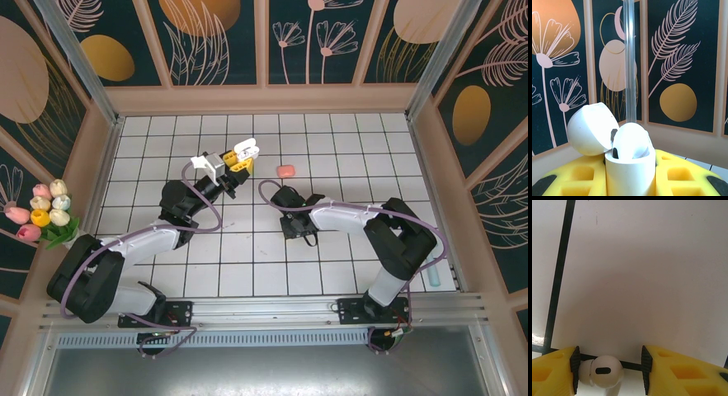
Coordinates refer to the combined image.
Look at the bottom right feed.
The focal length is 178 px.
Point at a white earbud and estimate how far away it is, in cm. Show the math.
Pixel: (598, 372)
Endpoints: (582, 362), (620, 381)
Size in pixels = √((620 − 582)² + (381 − 362)²) = 42 px
Real size ≈ 2.1 cm
Depth = focal length × real size ÷ size in pixels = 178 × 2.1 ÷ 42 = 8.9 cm
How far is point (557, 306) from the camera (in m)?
0.090
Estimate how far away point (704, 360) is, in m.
0.097
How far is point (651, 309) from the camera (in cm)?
9.2
